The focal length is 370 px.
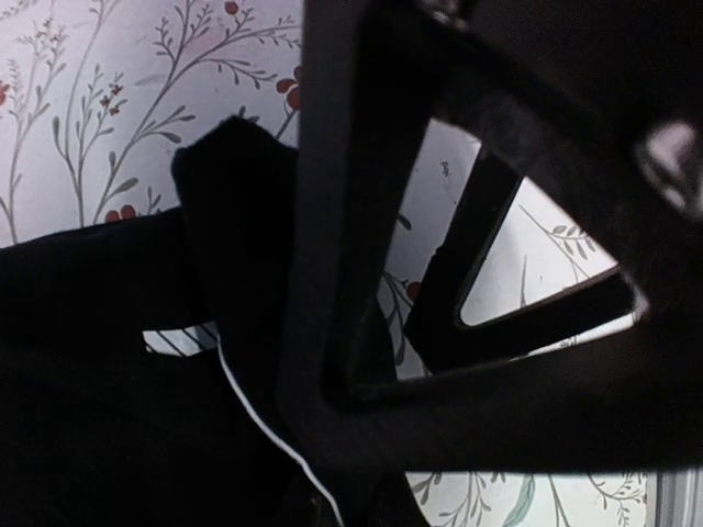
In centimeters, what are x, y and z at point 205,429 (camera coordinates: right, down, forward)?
(-3.7, 4.5, 8.6)

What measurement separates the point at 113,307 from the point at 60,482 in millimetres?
53

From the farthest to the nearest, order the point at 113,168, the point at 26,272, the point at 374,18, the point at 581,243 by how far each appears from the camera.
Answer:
1. the point at 581,243
2. the point at 113,168
3. the point at 26,272
4. the point at 374,18

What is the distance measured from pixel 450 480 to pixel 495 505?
24 mm

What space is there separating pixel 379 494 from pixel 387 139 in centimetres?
6.5

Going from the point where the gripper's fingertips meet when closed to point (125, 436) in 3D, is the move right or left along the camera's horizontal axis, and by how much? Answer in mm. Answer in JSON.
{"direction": "left", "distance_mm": 59}

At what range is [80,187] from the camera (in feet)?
0.309

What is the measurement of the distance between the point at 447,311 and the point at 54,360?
0.345ft

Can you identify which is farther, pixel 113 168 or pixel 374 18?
pixel 113 168

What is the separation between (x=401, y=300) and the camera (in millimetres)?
111

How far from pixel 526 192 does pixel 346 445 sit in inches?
4.54

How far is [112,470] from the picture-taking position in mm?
75

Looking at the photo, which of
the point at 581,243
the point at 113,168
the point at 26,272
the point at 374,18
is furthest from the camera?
the point at 581,243

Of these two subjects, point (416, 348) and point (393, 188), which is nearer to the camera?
point (393, 188)

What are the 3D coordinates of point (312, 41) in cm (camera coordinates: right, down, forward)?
(-0.3, -2.1, 3.2)

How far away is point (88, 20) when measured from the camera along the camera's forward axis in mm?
103

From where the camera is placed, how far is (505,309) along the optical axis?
4.65 inches

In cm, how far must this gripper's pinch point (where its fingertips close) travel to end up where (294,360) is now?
5.4

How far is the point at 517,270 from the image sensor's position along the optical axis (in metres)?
0.122

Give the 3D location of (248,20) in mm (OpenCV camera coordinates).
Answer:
(-37, -88, 117)

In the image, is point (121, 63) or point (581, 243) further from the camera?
point (581, 243)

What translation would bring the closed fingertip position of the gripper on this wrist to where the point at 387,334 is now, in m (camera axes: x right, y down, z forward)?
(0.011, -0.030, 0.013)

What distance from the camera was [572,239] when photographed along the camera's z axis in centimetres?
13.1

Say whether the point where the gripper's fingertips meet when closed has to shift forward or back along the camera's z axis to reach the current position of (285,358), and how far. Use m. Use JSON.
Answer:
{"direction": "back", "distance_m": 0.037}

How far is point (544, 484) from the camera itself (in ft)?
0.364

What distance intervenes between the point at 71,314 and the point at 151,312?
2.3 centimetres

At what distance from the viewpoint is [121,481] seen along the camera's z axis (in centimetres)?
7.5
